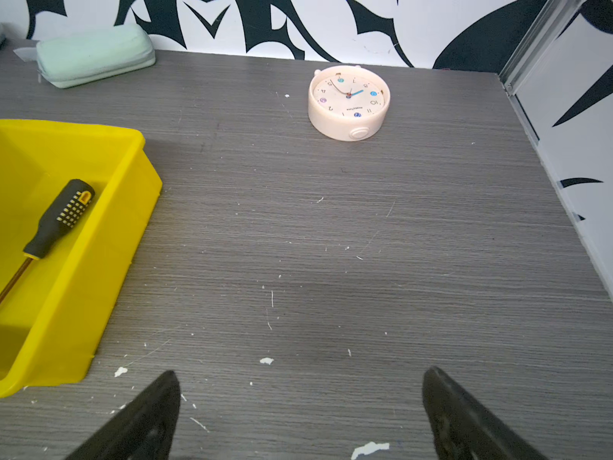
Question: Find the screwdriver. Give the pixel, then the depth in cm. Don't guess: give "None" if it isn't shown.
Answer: (x=57, y=217), 29 cm

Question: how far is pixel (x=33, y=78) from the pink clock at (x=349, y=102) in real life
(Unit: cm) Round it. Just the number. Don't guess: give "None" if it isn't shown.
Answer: 55

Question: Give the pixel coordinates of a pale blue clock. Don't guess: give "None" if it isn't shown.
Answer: None

